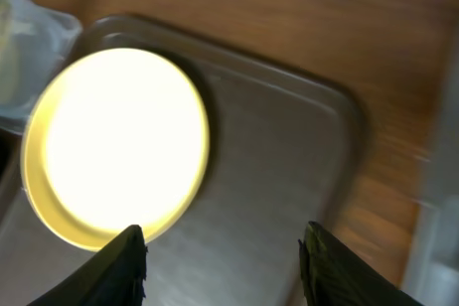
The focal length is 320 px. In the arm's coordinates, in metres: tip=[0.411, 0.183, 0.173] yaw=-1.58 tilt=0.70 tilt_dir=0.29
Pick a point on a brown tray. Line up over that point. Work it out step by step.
Brown tray: at (289, 164)
Spot straight below the gripper: (271, 226)
Error right in the picture ≈ 0.018 m
Error up in the picture ≈ 0.050 m
Picture right, in the arm's axes = (cos(yaw), sin(yaw)) = (cos(-1.58), sin(-1.58)) = (-0.009, -1.000)
Picture up, in the arm's axes = (-sin(yaw), cos(yaw)) = (1.000, -0.009)
Move = error right × picture right + error up × picture up = 0.018 × (-0.009, -1.000) + 0.050 × (1.000, -0.009) = (0.050, -0.018) m
Goal = tip + move = (0.411, 0.183) + (0.050, -0.018) = (0.461, 0.165) m
Distance to move = √(0.050² + (-0.018)²) = 0.053 m
Lined up already (within 0.02 m)? 0.053 ≥ 0.02, so no
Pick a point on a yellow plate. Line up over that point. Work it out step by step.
Yellow plate: at (117, 140)
Spot straight below the gripper: (271, 226)
Error right in the picture ≈ -0.142 m
Error up in the picture ≈ 0.078 m
Picture right, in the arm's axes = (cos(yaw), sin(yaw)) = (cos(-1.58), sin(-1.58)) = (-0.009, -1.000)
Picture up, in the arm's axes = (-sin(yaw), cos(yaw)) = (1.000, -0.009)
Move = error right × picture right + error up × picture up = -0.142 × (-0.009, -1.000) + 0.078 × (1.000, -0.009) = (0.079, 0.141) m
Goal = tip + move = (0.411, 0.183) + (0.079, 0.141) = (0.490, 0.324) m
Distance to move = √(0.079² + 0.141²) = 0.162 m
Lined up already (within 0.02 m)? 0.162 ≥ 0.02, so no
